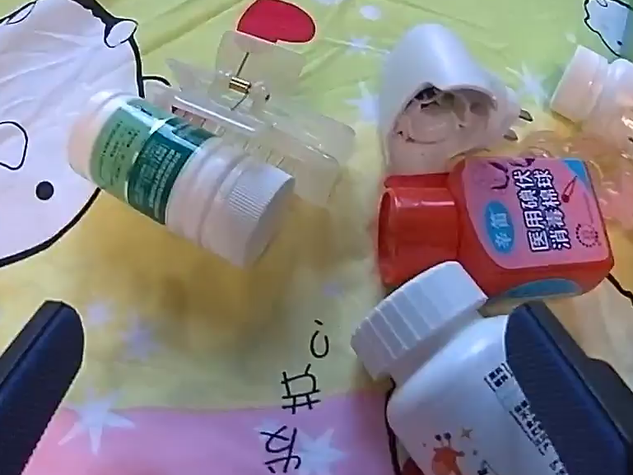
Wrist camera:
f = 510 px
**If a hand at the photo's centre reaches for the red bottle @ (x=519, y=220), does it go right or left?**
right

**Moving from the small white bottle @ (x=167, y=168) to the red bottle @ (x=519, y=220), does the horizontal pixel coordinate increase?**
yes

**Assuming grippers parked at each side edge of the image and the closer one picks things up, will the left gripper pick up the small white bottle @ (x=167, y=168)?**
yes

